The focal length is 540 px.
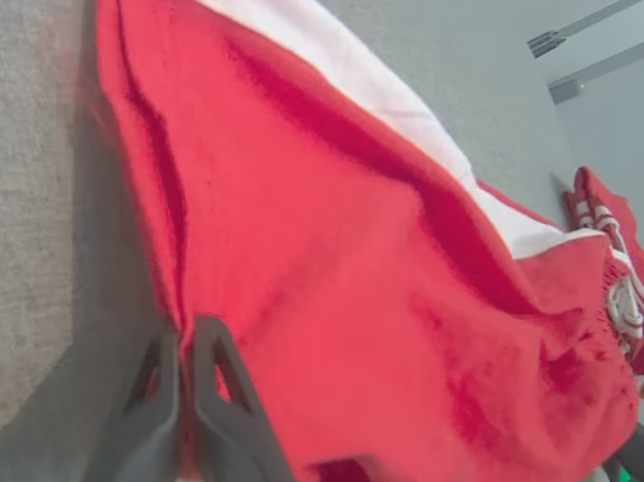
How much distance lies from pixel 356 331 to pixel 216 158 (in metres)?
0.07

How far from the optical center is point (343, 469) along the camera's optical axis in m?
0.15

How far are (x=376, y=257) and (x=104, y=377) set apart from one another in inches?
3.93

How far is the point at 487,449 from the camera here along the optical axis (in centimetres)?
20.1

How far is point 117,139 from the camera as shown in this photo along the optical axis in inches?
5.68

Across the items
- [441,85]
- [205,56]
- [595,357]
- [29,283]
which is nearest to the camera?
[29,283]

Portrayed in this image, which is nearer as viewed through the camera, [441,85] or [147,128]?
[147,128]

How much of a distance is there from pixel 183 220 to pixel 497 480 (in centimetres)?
14.8

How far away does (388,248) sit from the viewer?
194mm

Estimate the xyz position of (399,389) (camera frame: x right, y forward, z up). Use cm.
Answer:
(2.5, 17.8, -4.8)

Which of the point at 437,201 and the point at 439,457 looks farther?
the point at 437,201

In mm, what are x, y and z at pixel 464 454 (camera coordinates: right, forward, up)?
(48, 190, -73)

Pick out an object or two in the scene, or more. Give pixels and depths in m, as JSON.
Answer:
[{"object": "red fabric", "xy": [372, 291], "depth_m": 0.182}]

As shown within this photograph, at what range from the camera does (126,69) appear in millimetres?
141

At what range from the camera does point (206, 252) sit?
134 mm

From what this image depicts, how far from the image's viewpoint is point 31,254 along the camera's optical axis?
11.2cm

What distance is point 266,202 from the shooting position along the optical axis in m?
0.17
